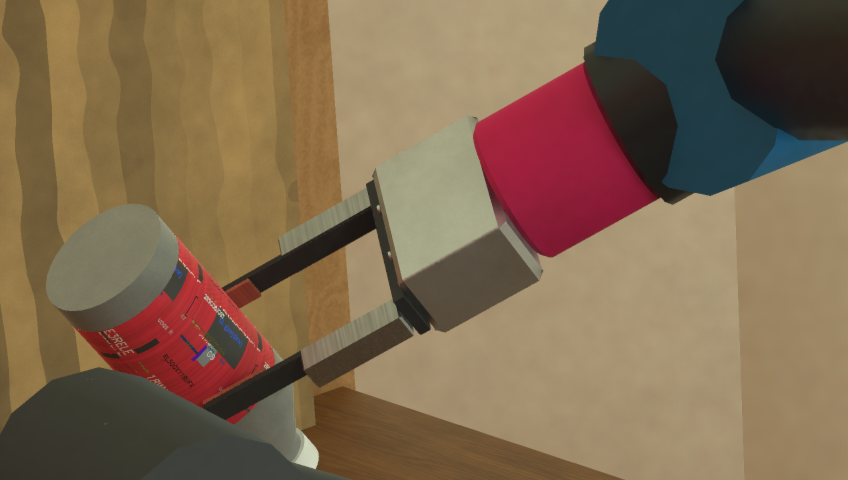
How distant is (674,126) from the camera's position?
55.44 inches

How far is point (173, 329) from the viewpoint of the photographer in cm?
144.6

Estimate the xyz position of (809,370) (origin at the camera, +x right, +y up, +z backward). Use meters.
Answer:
(0.268, -0.091, -2.256)

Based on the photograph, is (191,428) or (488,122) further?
(488,122)

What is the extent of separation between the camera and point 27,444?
2.740 feet

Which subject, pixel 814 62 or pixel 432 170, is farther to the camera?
pixel 432 170

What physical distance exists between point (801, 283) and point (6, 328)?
0.557m

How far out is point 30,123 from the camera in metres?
2.040

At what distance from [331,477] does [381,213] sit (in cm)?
64.2

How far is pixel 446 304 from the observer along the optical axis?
1444mm

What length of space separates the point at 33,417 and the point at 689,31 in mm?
605

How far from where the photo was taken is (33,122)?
2042mm

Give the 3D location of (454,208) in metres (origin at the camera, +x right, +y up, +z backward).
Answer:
(0.014, 0.014, -1.445)

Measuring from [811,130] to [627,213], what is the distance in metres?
0.130

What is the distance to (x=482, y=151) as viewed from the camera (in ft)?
4.715

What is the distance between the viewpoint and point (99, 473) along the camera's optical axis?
0.806m

